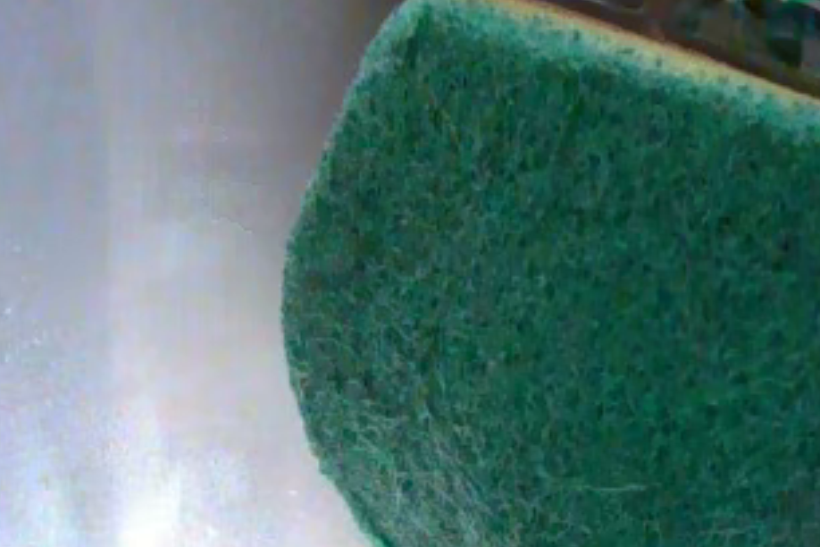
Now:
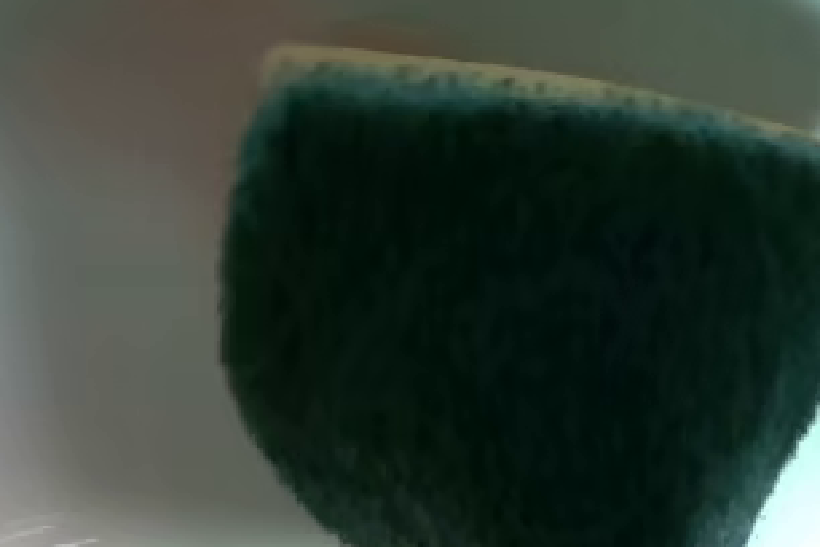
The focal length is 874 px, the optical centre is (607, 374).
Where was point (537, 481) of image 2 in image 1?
moved
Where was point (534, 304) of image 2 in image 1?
moved
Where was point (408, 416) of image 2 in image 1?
moved
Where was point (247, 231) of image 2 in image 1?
moved
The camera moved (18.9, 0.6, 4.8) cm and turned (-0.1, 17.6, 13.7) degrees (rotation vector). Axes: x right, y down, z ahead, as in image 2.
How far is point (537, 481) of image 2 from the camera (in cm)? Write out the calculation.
In image 1: it moved, so can't triangulate
Estimated depth ≈ 7.8 cm
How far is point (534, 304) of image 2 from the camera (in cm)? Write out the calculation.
In image 1: it moved, so can't triangulate
Estimated depth ≈ 7.8 cm
